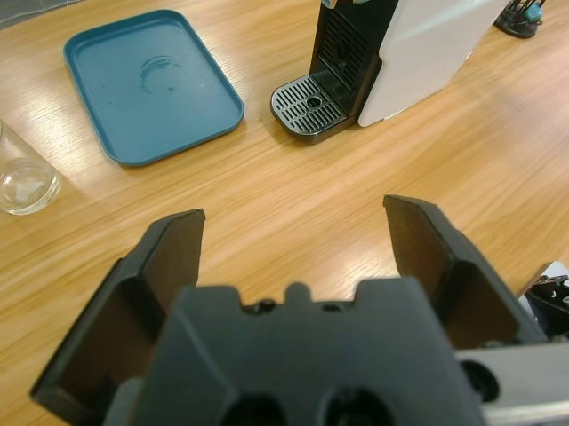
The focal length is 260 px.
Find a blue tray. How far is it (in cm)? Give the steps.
Pixel: (152, 84)
Endpoints: (86, 109), (213, 59)
Size in the image = sqrt((213 - 86)^2 + (109 - 59)^2) = 136 px
Real size: about 17.2 cm
Depth = focal length * real size / size in the image = 260 * 17.2 / 136 = 32.9 cm
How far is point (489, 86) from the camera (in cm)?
41.3
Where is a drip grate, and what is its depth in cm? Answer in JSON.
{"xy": [308, 108], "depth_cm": 32.8}
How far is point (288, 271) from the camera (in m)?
0.28
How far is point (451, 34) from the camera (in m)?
0.28
